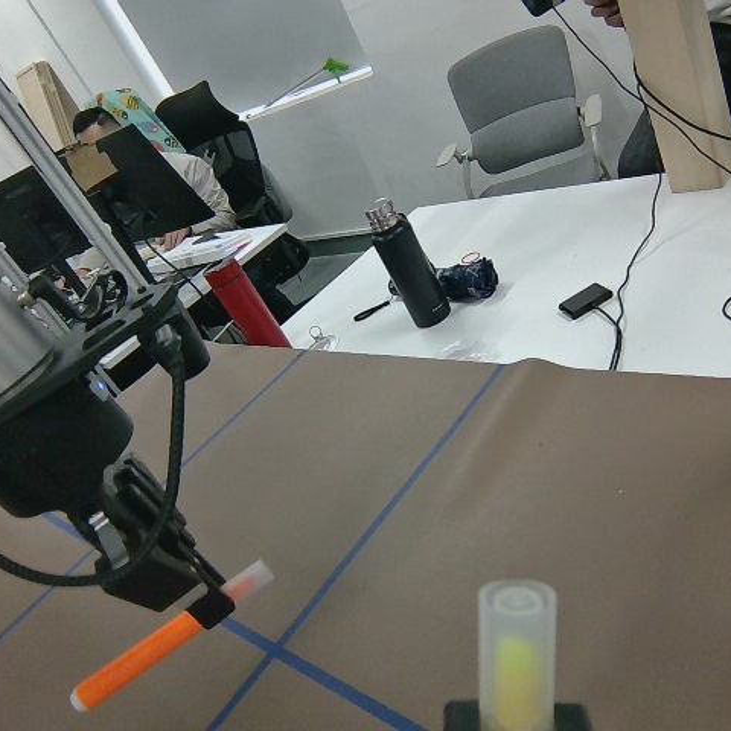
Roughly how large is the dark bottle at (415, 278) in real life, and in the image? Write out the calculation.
True size ≈ 23.0 cm
Endpoints: (374, 202), (438, 321)
Size in the image = √((438 − 374)² + (321 − 202)²) = 135 px
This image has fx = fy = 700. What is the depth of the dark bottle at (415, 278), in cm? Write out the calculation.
Depth = focal length × true size / size in the image = 700 × 23.0 / 135 = 119.3 cm
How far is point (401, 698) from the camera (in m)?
0.53
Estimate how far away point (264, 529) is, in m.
0.77
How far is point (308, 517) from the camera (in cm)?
75.9
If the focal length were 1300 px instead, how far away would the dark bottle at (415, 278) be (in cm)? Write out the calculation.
Depth = focal length × true size / size in the image = 1300 × 23.0 / 135 = 221.5 cm
